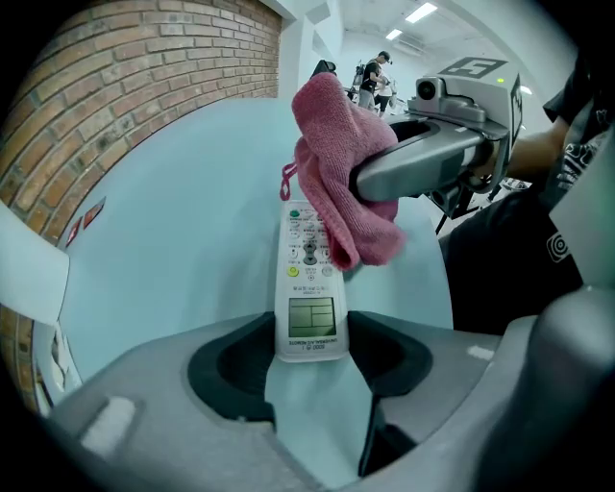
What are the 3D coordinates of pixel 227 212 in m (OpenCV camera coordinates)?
(-0.087, -0.031, 0.138)

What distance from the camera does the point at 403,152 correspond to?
8.0cm

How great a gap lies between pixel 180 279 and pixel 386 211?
187 mm

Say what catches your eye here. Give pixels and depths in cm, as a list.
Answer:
- slim white remote control (309,288): 9.4 cm
- bunched pink cloth (341,183): 9.7 cm

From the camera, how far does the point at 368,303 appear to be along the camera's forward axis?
112mm

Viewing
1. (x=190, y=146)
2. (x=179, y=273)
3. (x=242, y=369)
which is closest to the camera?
(x=242, y=369)

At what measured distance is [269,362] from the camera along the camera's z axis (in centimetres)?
6.2

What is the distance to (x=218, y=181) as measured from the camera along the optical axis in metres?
0.161

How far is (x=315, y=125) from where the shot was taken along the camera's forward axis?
0.275 ft

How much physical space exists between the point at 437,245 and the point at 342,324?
171 mm

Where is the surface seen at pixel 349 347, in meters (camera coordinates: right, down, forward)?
(0.024, 0.066, 0.079)

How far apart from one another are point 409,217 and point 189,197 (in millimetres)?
282

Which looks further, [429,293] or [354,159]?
[429,293]

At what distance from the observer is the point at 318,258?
0.105 m

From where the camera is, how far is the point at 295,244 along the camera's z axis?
10.8cm

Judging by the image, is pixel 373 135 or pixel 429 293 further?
pixel 429 293

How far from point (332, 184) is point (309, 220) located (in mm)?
35

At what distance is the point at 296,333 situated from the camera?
0.080 meters
